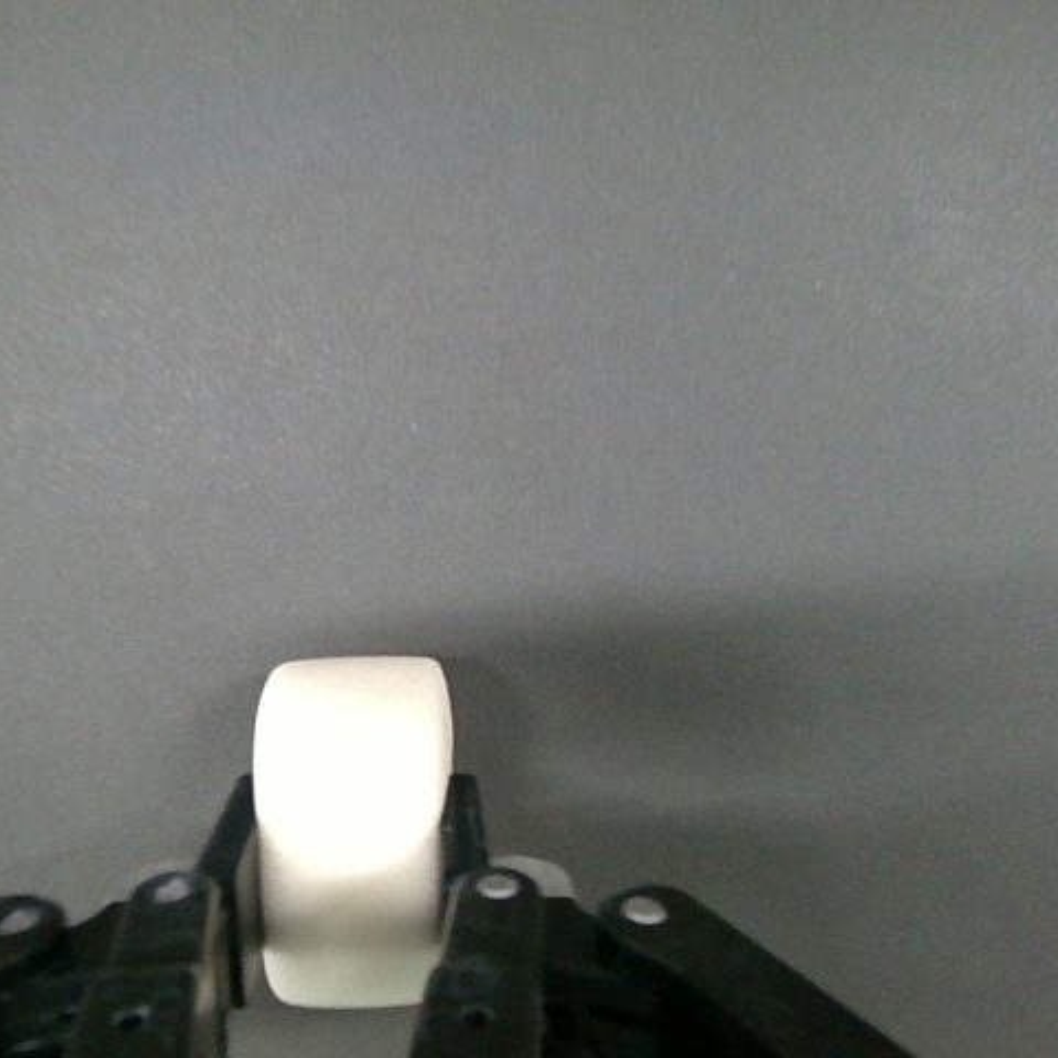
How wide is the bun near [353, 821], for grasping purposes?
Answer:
3.0 cm
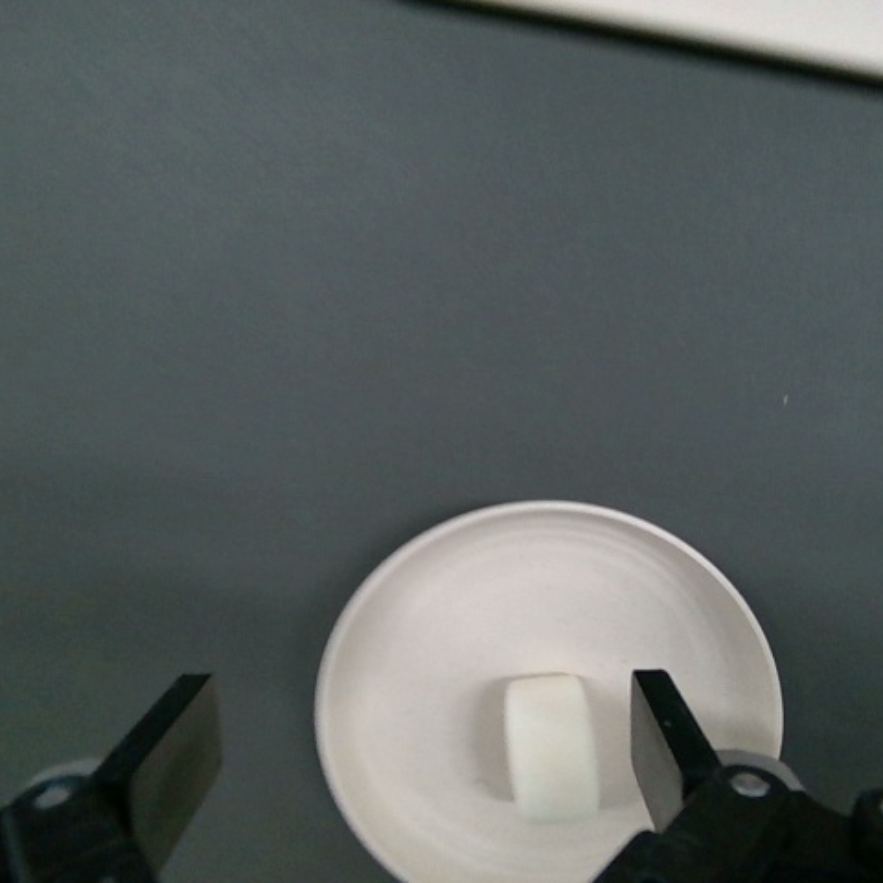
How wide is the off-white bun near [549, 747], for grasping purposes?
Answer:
3.9 cm
